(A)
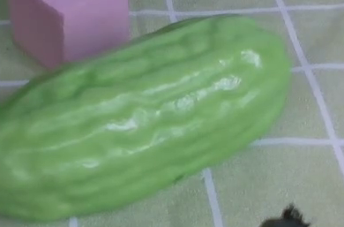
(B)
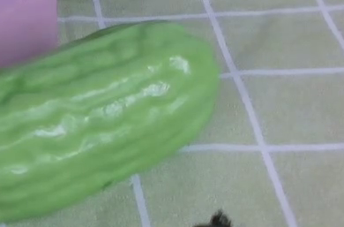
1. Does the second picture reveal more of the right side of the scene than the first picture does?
Yes.
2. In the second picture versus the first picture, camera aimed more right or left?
Right.
